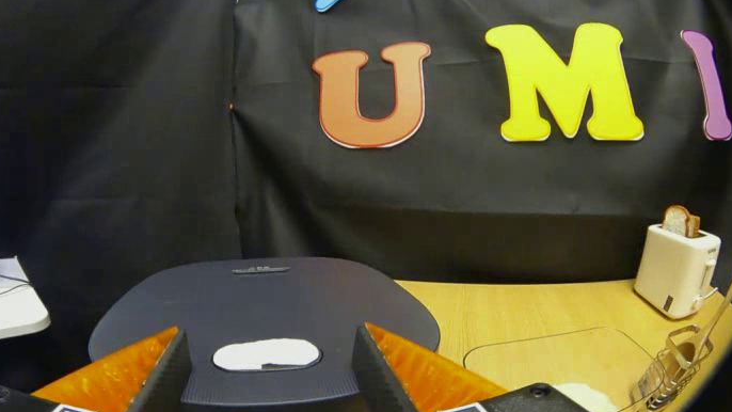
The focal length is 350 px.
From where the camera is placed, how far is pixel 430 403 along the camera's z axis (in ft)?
0.292

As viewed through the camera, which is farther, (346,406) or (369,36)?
(369,36)

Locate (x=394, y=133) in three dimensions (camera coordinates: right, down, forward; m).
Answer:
(0.069, -0.184, 0.757)

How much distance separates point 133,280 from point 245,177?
0.477 m

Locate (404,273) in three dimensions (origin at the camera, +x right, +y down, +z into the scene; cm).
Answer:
(9.8, 18.2, 79.5)

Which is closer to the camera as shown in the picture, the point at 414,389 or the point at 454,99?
the point at 414,389

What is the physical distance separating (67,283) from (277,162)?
2.316 ft

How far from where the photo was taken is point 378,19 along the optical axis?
0.747 m

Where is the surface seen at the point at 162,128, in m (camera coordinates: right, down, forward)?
(-0.545, -0.244, 0.778)

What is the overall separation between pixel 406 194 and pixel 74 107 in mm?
859

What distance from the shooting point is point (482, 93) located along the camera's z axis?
2.174 feet

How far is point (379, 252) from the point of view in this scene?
2.640ft

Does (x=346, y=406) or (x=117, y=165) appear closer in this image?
(x=346, y=406)

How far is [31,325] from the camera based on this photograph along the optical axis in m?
0.287

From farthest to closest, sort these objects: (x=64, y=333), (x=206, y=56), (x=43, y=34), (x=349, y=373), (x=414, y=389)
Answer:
(x=206, y=56) > (x=64, y=333) > (x=43, y=34) > (x=349, y=373) > (x=414, y=389)

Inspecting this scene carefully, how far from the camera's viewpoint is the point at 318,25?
2.702ft

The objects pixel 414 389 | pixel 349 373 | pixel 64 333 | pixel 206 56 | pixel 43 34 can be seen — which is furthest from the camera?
pixel 206 56

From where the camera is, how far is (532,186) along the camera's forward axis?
0.641 meters

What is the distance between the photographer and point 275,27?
34.77 inches

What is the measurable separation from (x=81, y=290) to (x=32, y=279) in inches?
5.96

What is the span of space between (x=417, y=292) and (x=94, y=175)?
845 millimetres

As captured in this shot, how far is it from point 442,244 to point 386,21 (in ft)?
2.043

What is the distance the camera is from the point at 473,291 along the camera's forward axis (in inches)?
26.36
